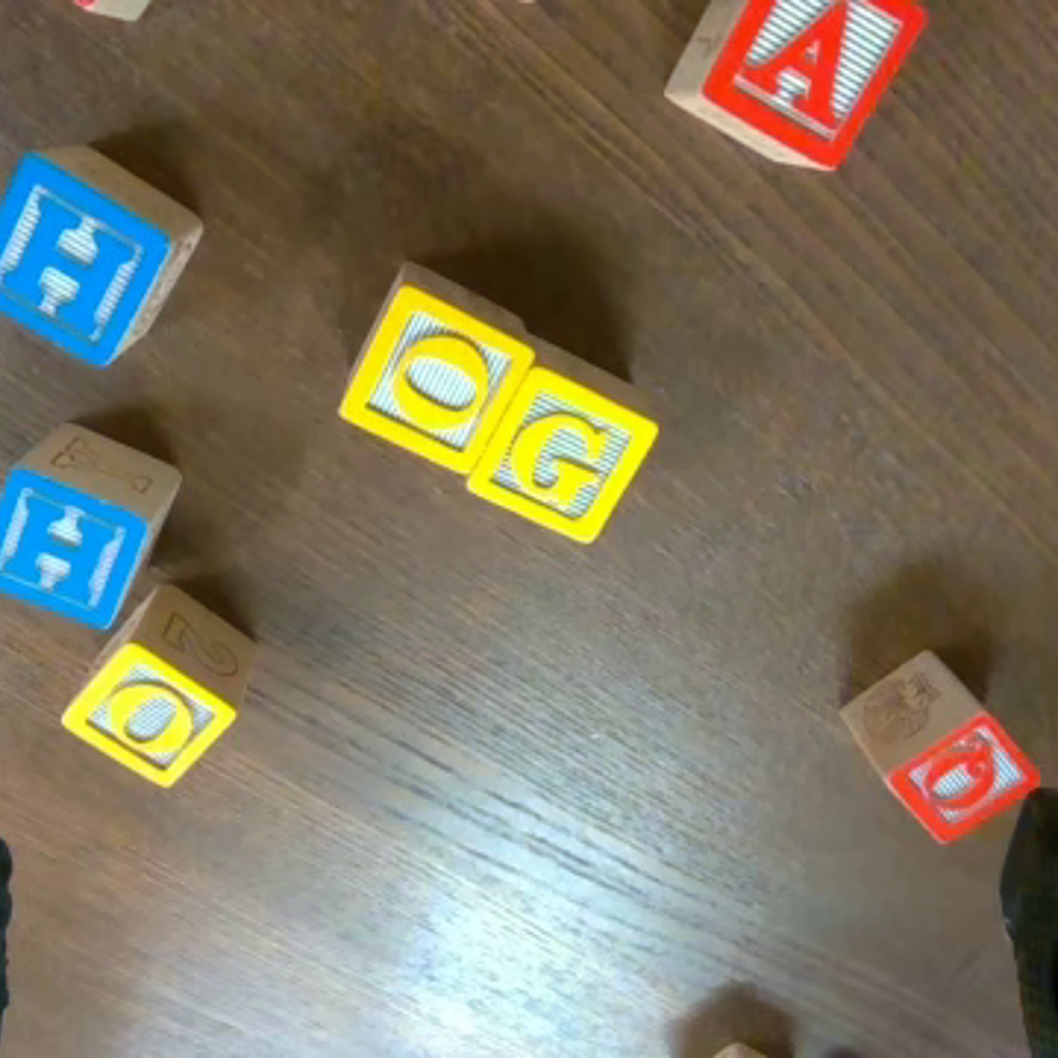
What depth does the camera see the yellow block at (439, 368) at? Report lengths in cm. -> Roughly 19.1 cm from the viewpoint.
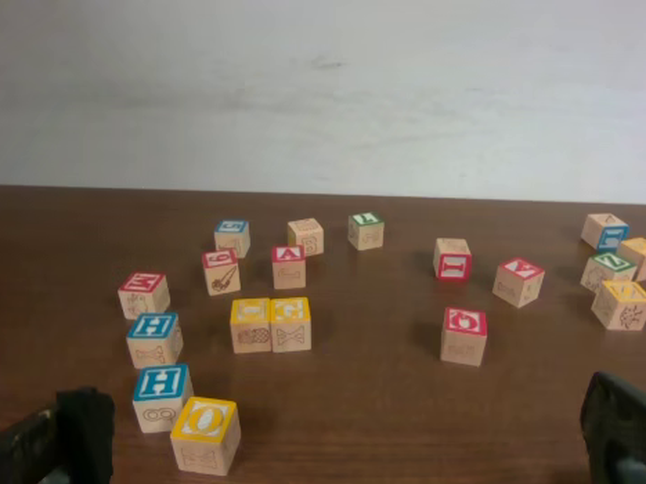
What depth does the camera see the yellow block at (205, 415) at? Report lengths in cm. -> Roughly 26.3 cm from the viewpoint.
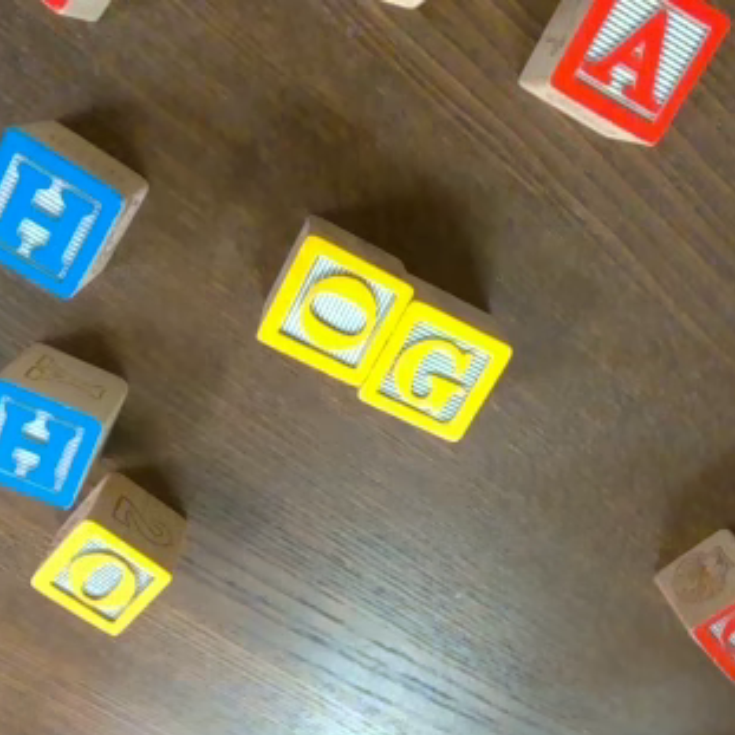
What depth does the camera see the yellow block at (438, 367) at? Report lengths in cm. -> Roughly 20.0 cm from the viewpoint.
